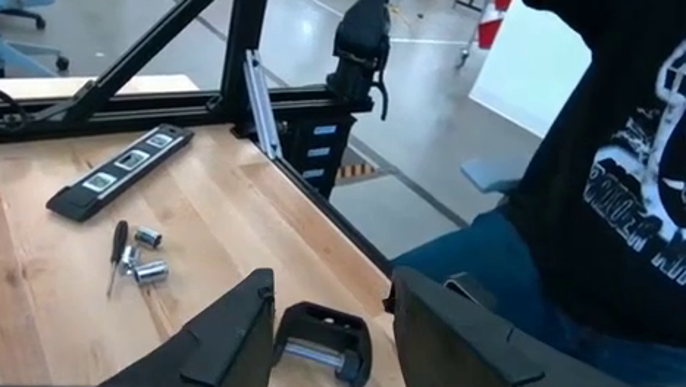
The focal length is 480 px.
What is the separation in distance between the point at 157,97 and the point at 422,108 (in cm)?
276.5

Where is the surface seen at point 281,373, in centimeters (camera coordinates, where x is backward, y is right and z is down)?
(-36.6, -4.9, 14.0)

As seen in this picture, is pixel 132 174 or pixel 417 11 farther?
pixel 417 11

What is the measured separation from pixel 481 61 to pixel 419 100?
122.9 cm

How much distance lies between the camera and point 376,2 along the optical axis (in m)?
0.71

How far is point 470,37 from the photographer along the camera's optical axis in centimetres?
467.2

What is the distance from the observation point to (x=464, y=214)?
224.1cm

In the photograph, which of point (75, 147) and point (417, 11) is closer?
point (75, 147)

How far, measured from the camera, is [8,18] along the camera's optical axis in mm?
2709

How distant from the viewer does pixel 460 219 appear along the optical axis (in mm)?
2190

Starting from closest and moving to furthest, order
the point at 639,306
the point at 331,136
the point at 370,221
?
the point at 639,306 → the point at 331,136 → the point at 370,221

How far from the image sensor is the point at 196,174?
56.1 cm

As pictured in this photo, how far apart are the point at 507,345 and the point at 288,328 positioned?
321 millimetres

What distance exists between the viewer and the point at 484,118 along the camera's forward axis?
340.3 centimetres

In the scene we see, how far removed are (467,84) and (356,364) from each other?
12.713 feet

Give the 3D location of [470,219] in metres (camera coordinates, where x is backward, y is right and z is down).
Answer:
(-2.214, 0.569, 0.121)

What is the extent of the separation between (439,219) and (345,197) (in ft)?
1.40

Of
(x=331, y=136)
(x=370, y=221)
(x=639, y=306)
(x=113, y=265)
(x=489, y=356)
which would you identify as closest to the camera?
(x=489, y=356)

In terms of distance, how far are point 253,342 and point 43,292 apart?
373 millimetres

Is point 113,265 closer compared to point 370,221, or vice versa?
point 113,265

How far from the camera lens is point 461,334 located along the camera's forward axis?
0.07 metres

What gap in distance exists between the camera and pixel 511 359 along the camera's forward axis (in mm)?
67

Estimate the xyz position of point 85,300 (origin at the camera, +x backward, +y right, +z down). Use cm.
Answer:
(-36.6, -21.0, 8.7)
